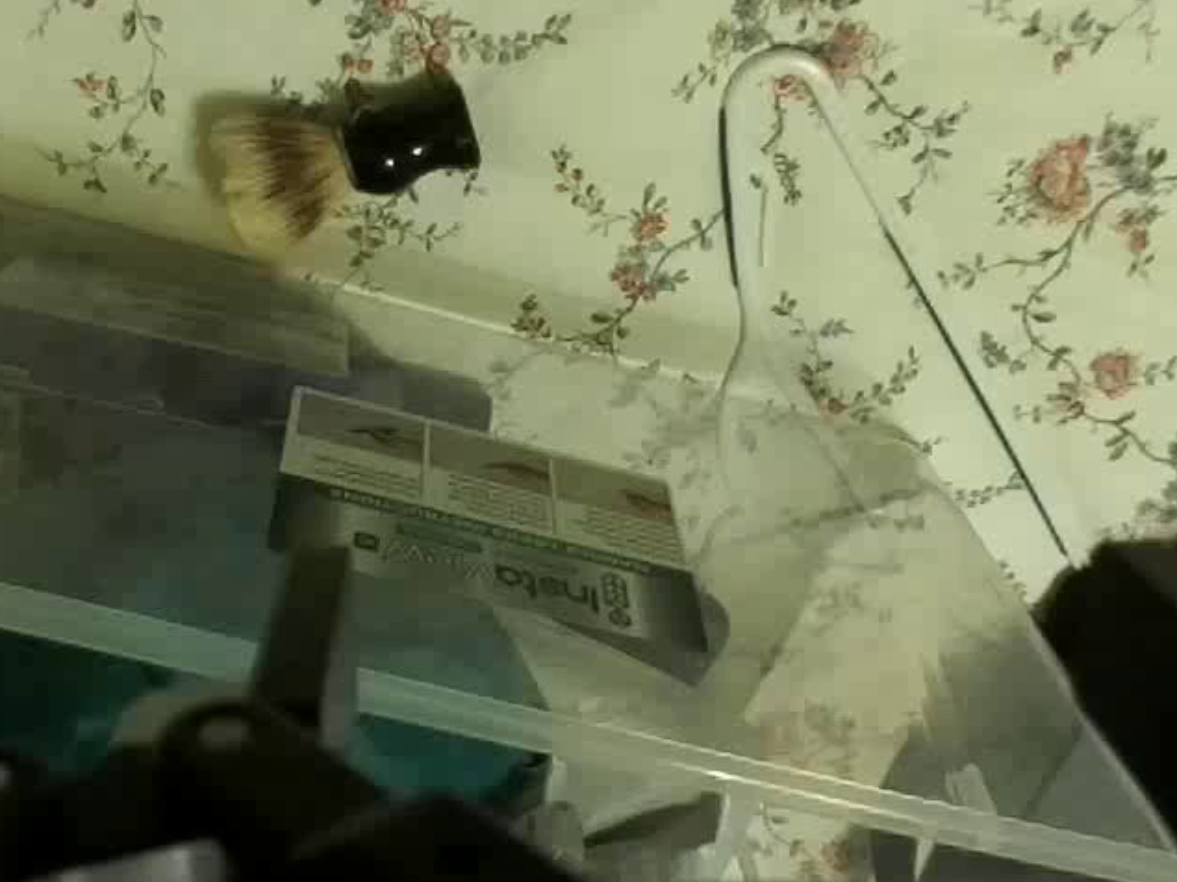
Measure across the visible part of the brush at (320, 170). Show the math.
Physical size ≈ 10.1 cm
Opposite edges: (223, 195), (473, 132)
Apparent size = √((473 − 223)² + (195 − 132)²) = 258 px
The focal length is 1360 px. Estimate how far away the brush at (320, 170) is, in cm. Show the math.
Distance from the camera = focal length × physical size / apparent size = 1360 × 10.1 / 258 = 53.2 cm
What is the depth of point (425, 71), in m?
0.546
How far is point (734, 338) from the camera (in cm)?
62.0
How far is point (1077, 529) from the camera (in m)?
0.689
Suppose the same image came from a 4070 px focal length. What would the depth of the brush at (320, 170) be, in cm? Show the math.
Distance from the camera = focal length × physical size / apparent size = 4070 × 10.1 / 258 = 159.3 cm
